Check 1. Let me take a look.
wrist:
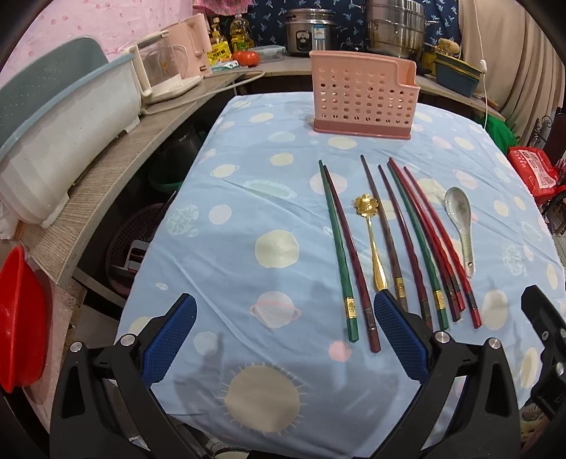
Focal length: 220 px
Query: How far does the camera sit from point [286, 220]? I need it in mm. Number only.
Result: 244
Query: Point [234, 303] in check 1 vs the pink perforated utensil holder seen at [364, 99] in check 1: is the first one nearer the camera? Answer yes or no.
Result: yes
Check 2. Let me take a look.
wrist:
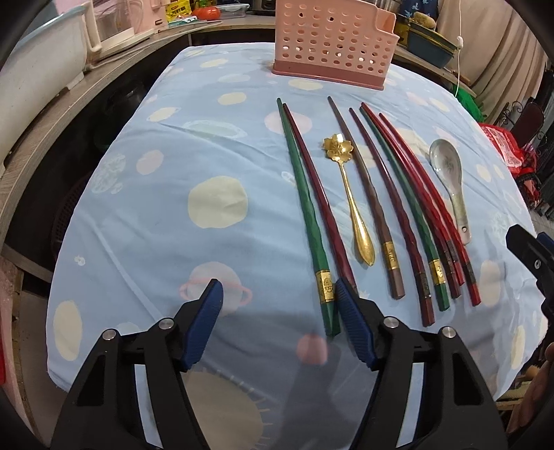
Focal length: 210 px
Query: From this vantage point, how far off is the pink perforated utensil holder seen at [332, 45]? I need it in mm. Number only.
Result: 214
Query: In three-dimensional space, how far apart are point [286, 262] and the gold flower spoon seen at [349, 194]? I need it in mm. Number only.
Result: 75
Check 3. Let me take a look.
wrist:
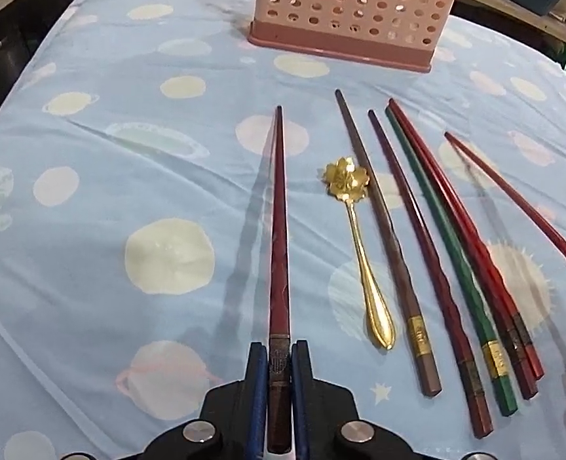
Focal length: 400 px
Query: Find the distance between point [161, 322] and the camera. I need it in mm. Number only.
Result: 173
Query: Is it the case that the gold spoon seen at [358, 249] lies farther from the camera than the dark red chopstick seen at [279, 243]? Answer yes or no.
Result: yes
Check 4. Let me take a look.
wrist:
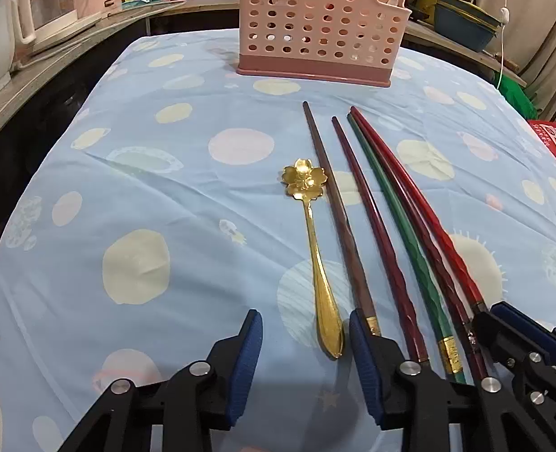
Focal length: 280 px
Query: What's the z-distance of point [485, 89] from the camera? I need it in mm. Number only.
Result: 377
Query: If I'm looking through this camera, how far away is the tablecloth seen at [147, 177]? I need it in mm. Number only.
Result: 180
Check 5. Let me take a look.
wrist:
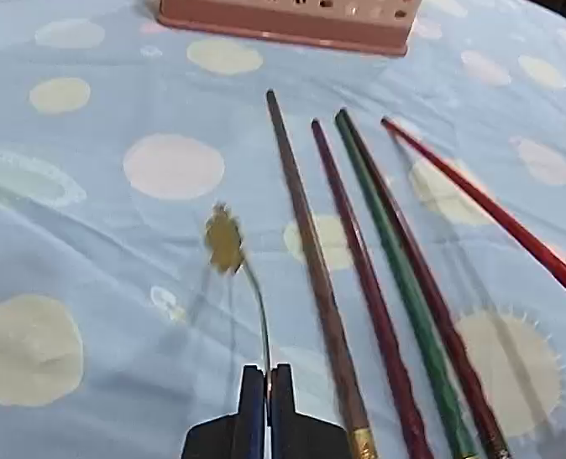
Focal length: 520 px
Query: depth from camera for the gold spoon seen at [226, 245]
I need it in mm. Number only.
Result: 222
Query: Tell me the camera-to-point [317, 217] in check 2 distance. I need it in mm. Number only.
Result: 147
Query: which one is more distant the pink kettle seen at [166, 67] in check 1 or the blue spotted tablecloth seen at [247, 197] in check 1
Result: pink kettle
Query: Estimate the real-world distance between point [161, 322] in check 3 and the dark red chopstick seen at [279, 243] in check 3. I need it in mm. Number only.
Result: 65
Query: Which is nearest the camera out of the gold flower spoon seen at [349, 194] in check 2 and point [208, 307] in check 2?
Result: point [208, 307] in check 2
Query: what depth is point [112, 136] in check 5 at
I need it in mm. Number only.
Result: 251
